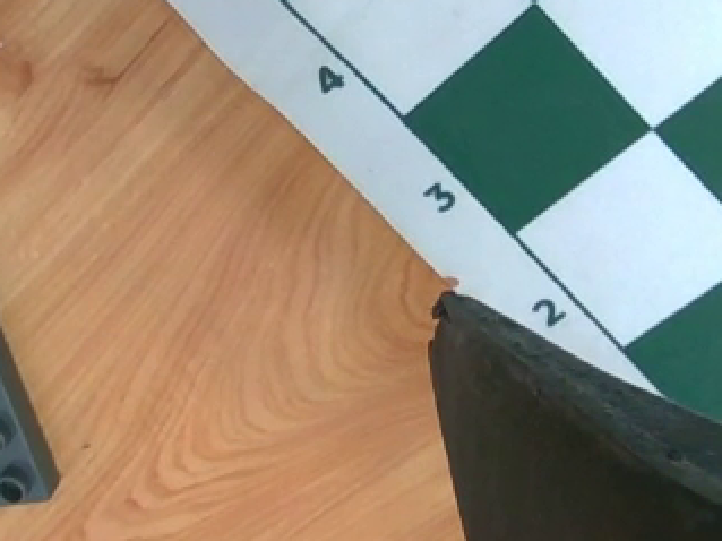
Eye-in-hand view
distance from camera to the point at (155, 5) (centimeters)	21.6
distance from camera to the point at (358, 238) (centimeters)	23.7
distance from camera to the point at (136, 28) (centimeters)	21.8
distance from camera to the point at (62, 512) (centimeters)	27.8
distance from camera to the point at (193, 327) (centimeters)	25.0
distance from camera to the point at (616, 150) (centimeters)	22.3
